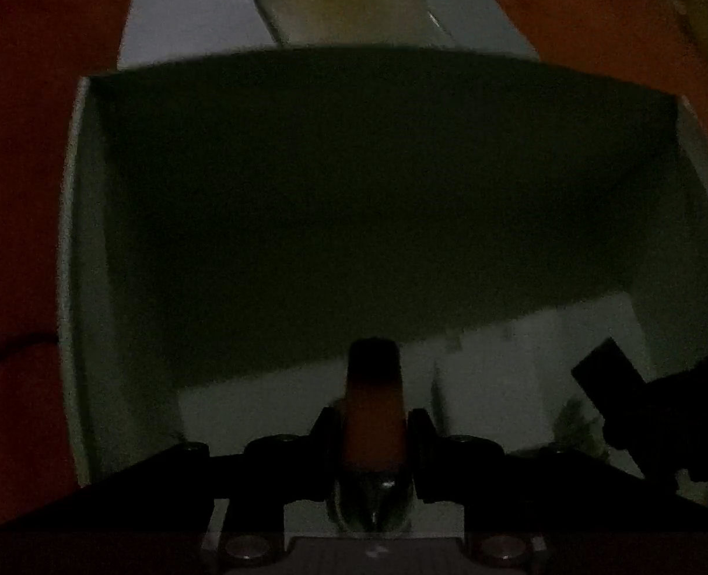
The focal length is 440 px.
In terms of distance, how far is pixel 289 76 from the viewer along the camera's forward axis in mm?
145

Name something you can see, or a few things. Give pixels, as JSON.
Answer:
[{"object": "orange cloth", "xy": [2, 146]}, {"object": "dark cap", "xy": [374, 360]}, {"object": "white box", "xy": [71, 273]}]

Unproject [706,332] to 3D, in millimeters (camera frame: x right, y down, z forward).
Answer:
(236, 28, 219)

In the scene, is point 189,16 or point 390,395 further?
point 189,16

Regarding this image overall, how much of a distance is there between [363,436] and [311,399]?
0.106 meters

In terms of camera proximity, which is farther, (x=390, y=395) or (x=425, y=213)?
(x=425, y=213)

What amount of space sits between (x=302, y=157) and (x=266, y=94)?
0.045m

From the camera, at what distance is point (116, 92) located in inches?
5.01

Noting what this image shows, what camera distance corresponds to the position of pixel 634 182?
257 mm

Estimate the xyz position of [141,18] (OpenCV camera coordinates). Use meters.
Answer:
(-0.174, -0.216, 0.266)

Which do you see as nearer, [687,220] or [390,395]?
[390,395]

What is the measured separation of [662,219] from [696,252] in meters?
0.035

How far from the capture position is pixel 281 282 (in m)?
0.239

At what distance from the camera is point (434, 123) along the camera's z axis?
0.624 ft

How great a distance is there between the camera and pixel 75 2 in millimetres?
301

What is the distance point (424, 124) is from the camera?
18.9 cm

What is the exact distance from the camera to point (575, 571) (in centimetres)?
4.5

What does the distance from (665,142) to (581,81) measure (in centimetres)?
10.6
